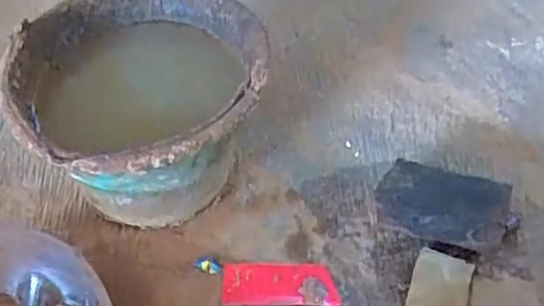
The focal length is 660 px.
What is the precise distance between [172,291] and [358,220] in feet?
0.67

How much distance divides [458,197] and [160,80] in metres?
0.34

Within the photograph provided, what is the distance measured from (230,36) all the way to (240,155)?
140mm

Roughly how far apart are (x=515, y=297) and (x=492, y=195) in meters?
0.10

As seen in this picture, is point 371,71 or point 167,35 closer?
point 167,35

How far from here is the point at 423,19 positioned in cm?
87.9

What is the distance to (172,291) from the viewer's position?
2.067 ft

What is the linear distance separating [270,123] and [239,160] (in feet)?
0.22

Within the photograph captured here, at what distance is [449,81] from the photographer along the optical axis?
0.83m

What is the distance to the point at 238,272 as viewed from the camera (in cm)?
64.3

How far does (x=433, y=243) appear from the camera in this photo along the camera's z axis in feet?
2.16

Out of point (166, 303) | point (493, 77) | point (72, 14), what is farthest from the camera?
point (493, 77)

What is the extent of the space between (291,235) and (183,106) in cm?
18.7

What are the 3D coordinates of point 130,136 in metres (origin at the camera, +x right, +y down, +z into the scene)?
(-0.159, -0.019, 0.730)

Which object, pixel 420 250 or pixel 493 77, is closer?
pixel 420 250

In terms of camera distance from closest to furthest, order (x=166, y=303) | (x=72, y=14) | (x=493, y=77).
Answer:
(x=166, y=303)
(x=72, y=14)
(x=493, y=77)

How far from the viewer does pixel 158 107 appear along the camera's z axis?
2.414 ft

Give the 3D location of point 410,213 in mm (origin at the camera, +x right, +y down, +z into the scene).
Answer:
(134, 59, 646)

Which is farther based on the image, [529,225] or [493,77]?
[493,77]

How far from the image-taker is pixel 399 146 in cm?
76.1

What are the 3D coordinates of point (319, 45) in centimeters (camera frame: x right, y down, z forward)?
(6.1, -13.9, 85.6)

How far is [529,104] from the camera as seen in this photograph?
801mm

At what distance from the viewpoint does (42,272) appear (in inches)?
22.96
